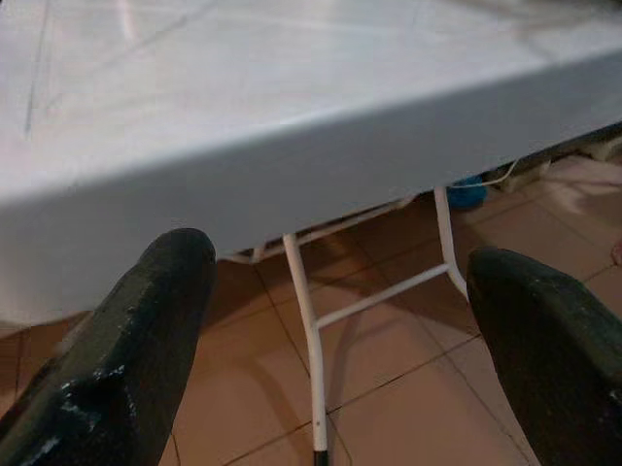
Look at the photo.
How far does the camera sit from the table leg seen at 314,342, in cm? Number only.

72.4

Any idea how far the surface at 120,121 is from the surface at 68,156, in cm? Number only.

2.0

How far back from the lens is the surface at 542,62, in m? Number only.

0.142

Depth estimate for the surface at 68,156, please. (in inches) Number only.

3.8

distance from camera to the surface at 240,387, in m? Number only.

0.814

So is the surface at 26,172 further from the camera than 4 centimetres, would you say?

yes

